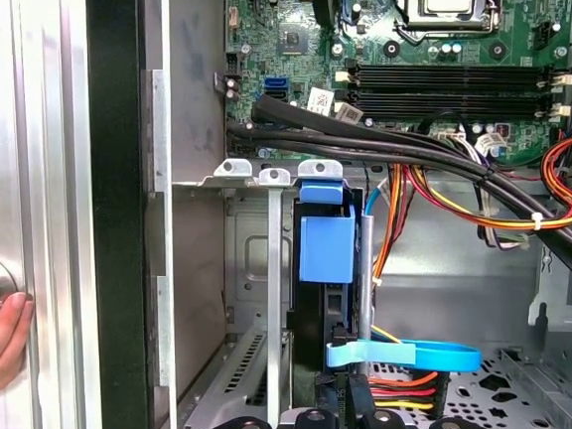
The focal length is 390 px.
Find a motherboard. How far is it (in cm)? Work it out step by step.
Position in the image: (395, 60)
Edges: (224, 77), (571, 77)
Span in pixels = 571 - 224 = 347 px
Actual span ≈ 23.7 cm
Distance = focal length · actual span / span in pixels = 390 · 23.7 / 347 = 26.6 cm
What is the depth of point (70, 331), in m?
0.333
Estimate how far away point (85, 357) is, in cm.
33.6
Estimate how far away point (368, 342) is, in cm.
15.2
